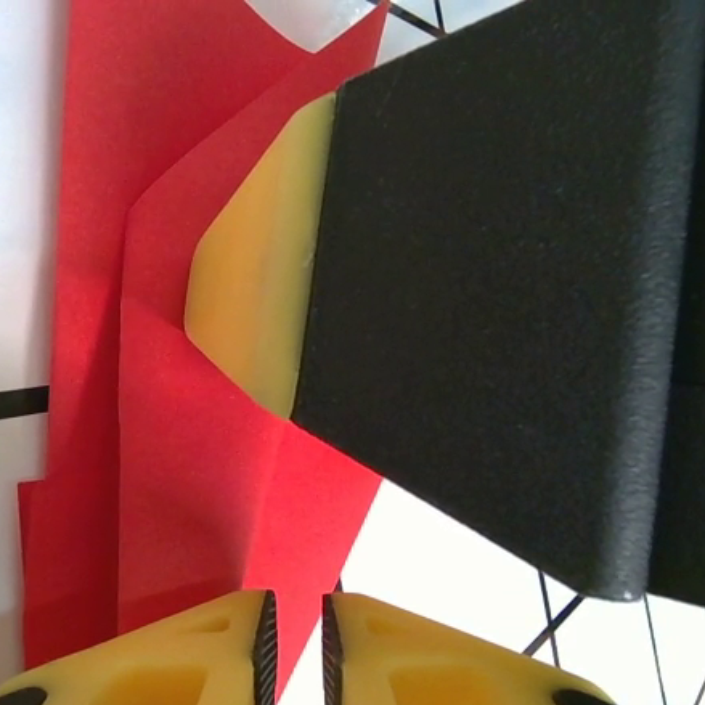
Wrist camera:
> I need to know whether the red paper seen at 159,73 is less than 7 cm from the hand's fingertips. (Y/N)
N
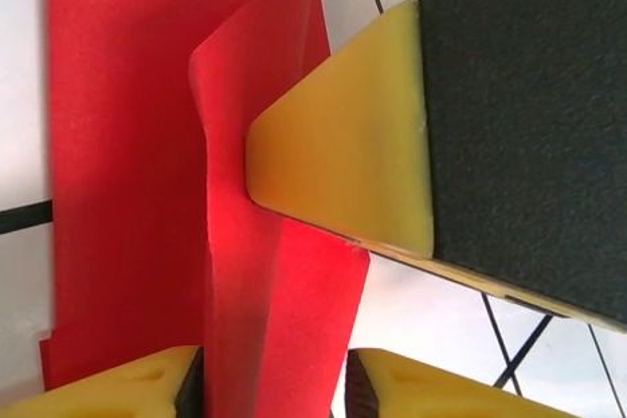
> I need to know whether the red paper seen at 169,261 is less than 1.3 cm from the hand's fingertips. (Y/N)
N
